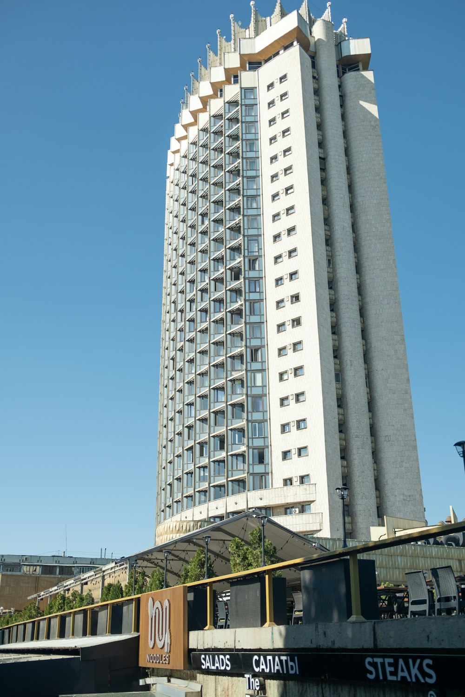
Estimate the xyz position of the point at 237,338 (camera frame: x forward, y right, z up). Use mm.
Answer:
(64312, 472, 921)

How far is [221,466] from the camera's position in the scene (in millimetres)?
61469

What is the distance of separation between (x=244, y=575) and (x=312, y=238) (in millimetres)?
52104

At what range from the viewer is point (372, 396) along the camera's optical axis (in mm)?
59938

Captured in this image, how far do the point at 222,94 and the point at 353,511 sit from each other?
5012cm

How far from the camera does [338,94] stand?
230ft

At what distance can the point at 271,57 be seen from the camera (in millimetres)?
72750

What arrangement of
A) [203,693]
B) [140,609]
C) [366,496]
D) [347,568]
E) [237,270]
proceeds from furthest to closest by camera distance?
[237,270], [366,496], [140,609], [203,693], [347,568]

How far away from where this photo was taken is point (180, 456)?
229 ft

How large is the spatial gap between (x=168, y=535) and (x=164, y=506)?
1445 centimetres

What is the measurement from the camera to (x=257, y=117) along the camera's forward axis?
233 ft

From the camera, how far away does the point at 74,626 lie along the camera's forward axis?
834 inches

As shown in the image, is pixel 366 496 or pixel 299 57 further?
pixel 299 57

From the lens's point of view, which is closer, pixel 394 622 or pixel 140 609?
pixel 394 622

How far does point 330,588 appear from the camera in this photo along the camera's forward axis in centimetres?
888

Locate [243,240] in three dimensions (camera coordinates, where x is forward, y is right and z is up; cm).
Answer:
(6650, 109, 1080)

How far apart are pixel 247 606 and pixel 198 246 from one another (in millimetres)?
65645

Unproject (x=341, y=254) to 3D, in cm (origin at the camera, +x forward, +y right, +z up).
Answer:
(6350, 1036, 894)

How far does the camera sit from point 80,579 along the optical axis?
170ft

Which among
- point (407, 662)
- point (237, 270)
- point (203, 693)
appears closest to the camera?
point (407, 662)

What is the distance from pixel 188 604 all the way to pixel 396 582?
2078 cm

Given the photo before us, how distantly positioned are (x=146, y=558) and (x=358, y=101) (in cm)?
5287
